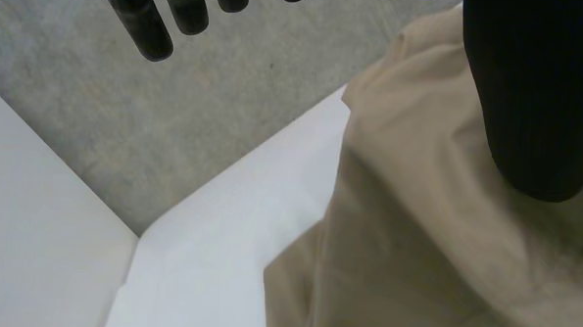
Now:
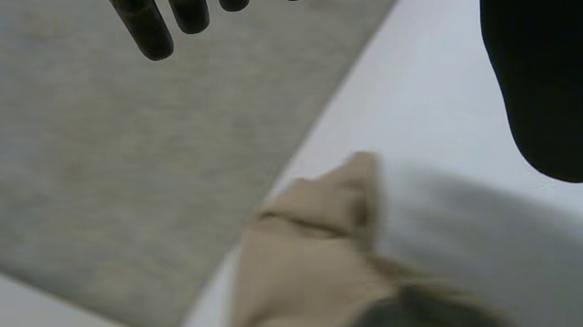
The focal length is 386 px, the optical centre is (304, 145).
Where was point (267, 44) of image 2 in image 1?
[322, 4]
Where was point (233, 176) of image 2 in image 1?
[248, 108]
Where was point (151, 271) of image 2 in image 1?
[144, 163]
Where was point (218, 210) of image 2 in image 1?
[223, 132]
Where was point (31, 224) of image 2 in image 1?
[57, 79]
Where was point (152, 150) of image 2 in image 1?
[187, 56]
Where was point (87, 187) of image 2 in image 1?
[118, 65]
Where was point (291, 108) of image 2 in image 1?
[320, 68]
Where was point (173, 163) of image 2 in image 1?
[201, 75]
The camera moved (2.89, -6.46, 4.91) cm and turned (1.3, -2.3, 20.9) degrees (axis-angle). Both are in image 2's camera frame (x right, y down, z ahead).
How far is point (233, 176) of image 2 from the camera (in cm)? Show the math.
Same point in image 1: (248, 108)
Lens distortion: small
Without the rotation = (248, 108) rotated by (-1.3, 2.3, -20.9) degrees = (256, 136)
Parallax in y = 136 - 176 = -40 px
Pixels from centre = 136 - 145 = -9 px
Depth = (focal length · move down - pixels from centre · move ahead) / parallax = (386 · (-6.46) - (-9) · 4.91) / (-40) = (-2493.56 - (-44.19)) / (-40) = -2449.37 / (-40) = 61.2 cm
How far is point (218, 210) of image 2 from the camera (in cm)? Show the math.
Same point in image 1: (223, 132)
Lens distortion: small
Without the rotation = (223, 132) rotated by (-1.3, 2.3, -20.9) degrees = (241, 167)
Parallax in y = 167 - 210 = -43 px
Pixels from centre = 167 - 145 = 22 px
Depth = (focal length · move down - pixels from centre · move ahead) / parallax = (386 · (-6.46) - 22 · 4.91) / (-43) = (-2493.56 - 108.02) / (-43) = -2601.58 / (-43) = 60.5 cm
